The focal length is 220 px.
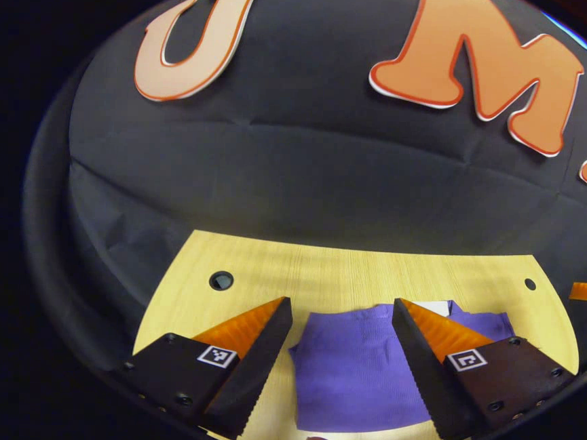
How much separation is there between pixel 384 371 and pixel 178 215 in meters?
0.581

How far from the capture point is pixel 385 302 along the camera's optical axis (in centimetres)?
37.8

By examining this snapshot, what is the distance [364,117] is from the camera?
0.861ft

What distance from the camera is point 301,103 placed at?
267 mm

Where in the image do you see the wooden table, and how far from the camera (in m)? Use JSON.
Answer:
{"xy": [352, 272], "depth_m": 0.450}

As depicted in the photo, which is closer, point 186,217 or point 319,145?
point 319,145

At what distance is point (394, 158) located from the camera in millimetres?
299

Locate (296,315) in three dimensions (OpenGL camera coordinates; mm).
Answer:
(-2, -199, -367)

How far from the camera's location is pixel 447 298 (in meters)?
0.358

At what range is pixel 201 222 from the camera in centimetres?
51.4

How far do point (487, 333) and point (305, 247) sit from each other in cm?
48.2

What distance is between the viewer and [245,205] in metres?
0.441

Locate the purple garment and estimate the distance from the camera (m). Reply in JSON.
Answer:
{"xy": [352, 375], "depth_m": 0.253}

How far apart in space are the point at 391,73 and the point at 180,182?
0.446 meters

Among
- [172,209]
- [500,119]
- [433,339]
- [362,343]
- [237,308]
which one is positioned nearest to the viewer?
[433,339]

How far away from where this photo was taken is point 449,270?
0.420 m

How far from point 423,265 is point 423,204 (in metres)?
0.200

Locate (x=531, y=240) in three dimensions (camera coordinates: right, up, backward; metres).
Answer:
(0.708, -0.077, -0.351)

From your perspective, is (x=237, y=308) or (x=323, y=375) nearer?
(x=323, y=375)
